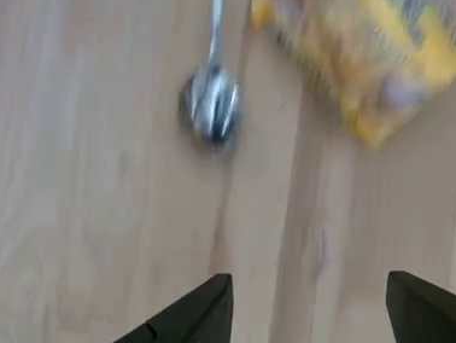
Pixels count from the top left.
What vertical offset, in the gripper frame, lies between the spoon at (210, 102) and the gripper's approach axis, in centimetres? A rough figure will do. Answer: Just 4cm up.
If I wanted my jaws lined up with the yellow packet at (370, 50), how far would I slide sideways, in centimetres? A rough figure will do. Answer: It's 5cm to the right.
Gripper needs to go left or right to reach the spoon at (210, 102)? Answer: Left.
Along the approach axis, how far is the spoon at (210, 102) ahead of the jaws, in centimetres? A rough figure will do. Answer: Around 15cm forward.
